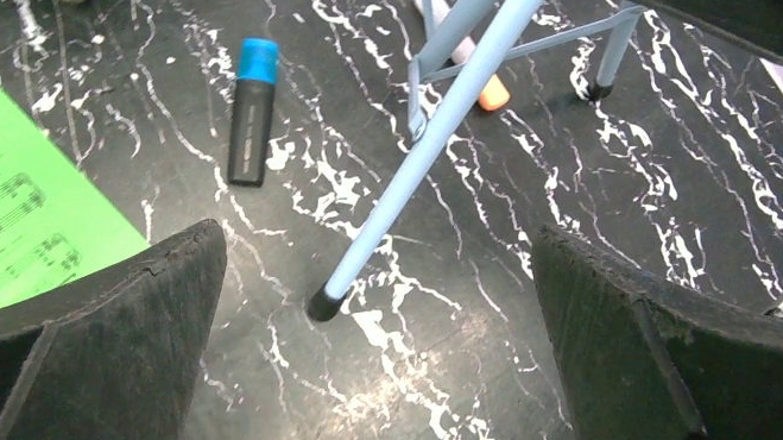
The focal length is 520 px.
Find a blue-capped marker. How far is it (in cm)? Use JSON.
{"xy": [250, 112], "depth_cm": 35.5}
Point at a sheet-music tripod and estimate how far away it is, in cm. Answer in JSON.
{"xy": [480, 61], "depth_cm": 22.1}
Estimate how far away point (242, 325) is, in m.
0.33
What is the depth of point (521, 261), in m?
0.40
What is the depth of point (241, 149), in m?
0.35
